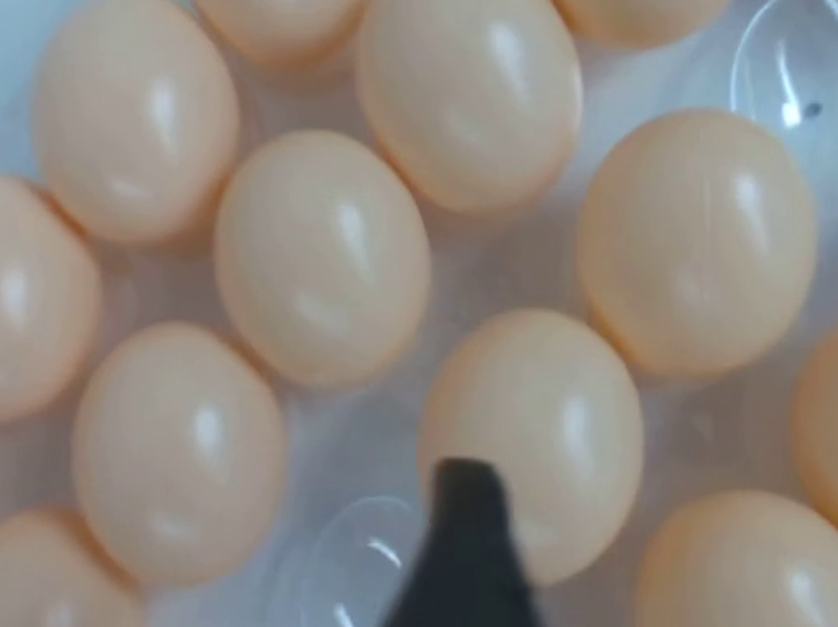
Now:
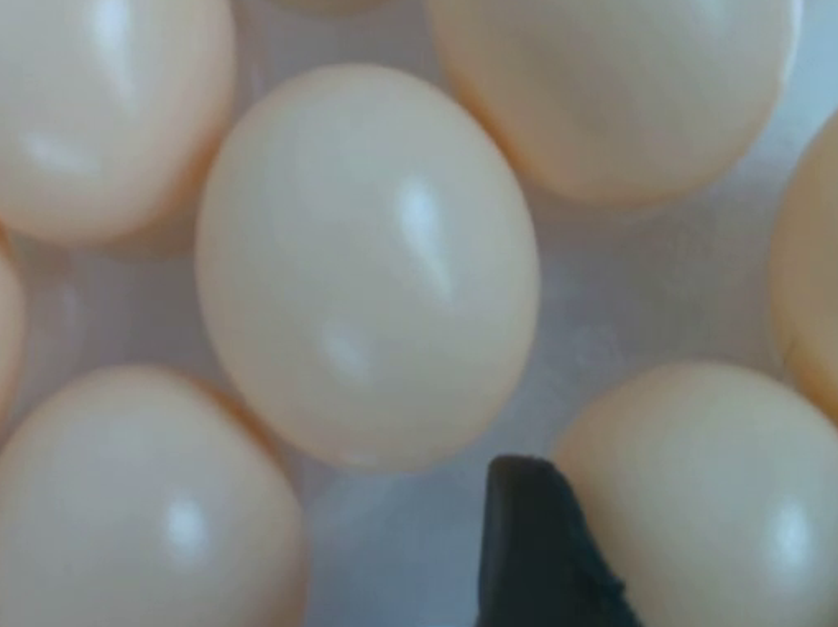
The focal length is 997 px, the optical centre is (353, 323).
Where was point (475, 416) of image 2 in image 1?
[391, 348]
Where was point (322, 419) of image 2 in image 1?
[296, 351]
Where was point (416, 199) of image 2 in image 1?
[351, 214]
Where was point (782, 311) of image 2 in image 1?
[586, 283]
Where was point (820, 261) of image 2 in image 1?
[599, 250]
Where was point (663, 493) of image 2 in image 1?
[500, 389]
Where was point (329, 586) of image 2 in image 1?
[308, 481]
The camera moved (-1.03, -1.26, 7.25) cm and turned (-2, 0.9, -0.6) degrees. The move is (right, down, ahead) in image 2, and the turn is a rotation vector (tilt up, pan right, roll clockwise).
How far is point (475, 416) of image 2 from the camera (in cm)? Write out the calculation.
In image 1: (391, 348)
Lens distortion: small
Without the rotation = (391, 348) rotated by (2, -0.9, 0.6) degrees = (375, 314)
Disparity in y = 314 − 416 = -102 px
Pixels from centre = 314 − 323 = -9 px
Depth = (focal length × move down − pixels from centre × move ahead) ÷ disparity = (997 × (-1.26) − (-9) × 7.25) ÷ (-102) = (-1256.22 − (-65.25)) ÷ (-102) = -1190.97 ÷ (-102) = 11.7 cm
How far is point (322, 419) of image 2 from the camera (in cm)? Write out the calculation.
In image 1: (296, 351)
Lens distortion: small
Without the rotation = (296, 351) rotated by (2, -0.9, 0.6) degrees = (280, 316)
Disparity in y = 316 − 419 = -103 px
Pixels from centre = 316 − 323 = -7 px
Depth = (focal length × move down − pixels from centre × move ahead) ÷ disparity = (997 × (-1.26) − (-7) × 7.25) ÷ (-103) = (-1256.22 − (-50.75)) ÷ (-103) = -1205.47 ÷ (-103) = 11.7 cm
